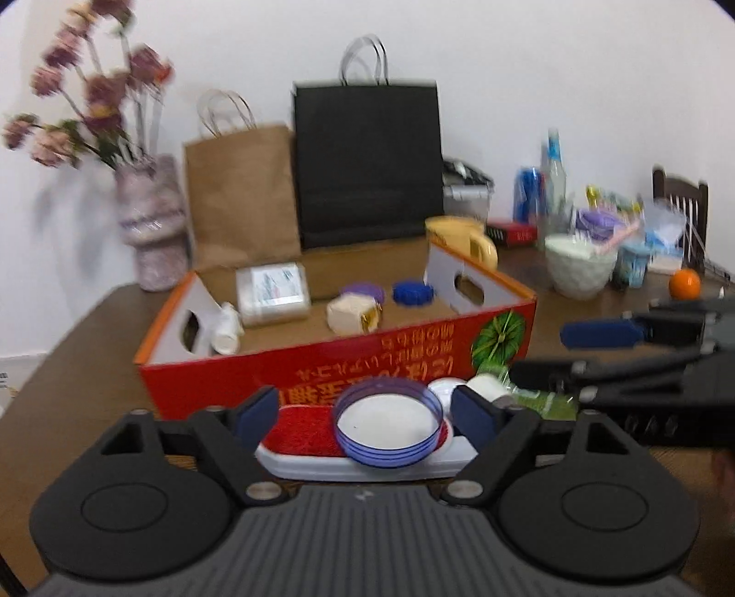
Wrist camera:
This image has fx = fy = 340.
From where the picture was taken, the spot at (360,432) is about 19.4 centimetres away.
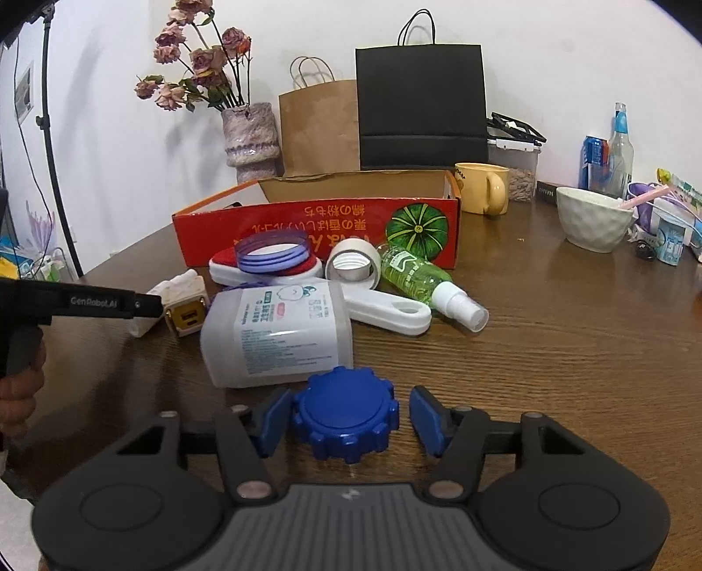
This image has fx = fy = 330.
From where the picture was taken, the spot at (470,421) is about 8.8 centimetres away.
